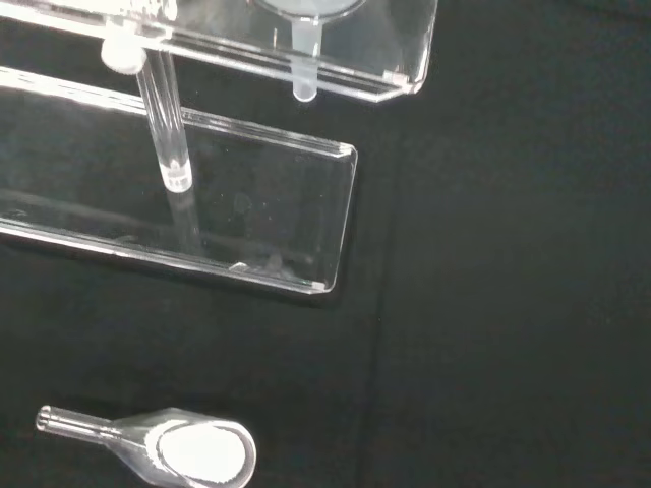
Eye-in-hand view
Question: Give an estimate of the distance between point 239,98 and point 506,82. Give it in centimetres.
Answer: 17.9

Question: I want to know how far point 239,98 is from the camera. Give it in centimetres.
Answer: 38.7

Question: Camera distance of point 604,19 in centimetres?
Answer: 45.3

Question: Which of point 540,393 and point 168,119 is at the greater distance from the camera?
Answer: point 540,393

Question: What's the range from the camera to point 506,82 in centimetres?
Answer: 42.0

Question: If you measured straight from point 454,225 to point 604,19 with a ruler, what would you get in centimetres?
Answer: 20.9

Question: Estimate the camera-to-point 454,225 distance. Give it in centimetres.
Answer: 37.7

